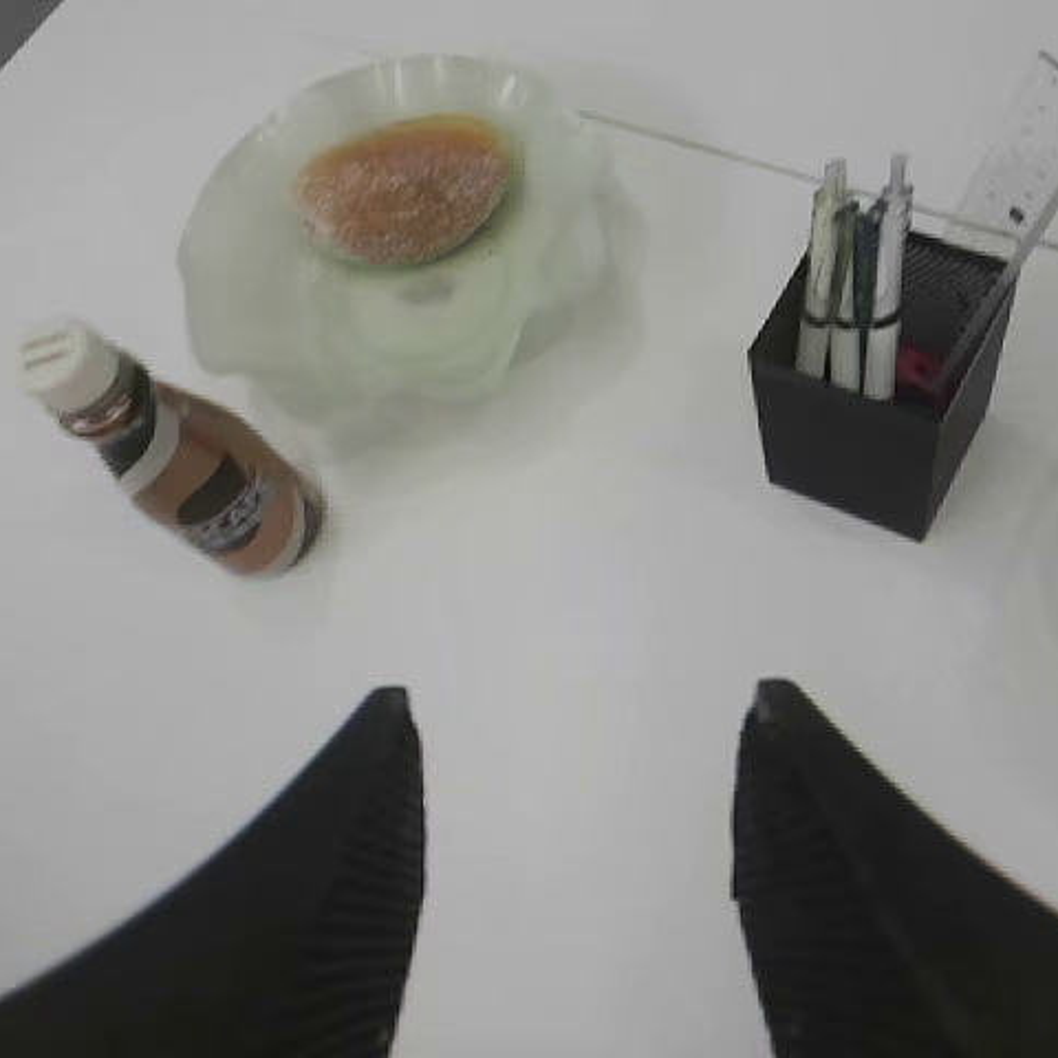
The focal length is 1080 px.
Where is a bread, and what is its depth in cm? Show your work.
Position in the image: (395, 197)
Endpoints: (307, 222), (513, 164)
Size in pixels = sqrt((513 - 307)^2 + (222 - 164)^2) = 214 px
Physical size ≈ 10.9 cm
Distance from the camera = focal length * physical size / size in pixels = 1080 * 10.9 / 214 = 55.0 cm
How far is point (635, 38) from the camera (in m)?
0.620
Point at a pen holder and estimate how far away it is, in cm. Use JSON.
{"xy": [880, 461], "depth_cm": 40.8}
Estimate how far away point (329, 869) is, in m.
0.080
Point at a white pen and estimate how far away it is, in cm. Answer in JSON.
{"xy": [832, 192], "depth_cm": 38.0}
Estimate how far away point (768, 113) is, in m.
0.576
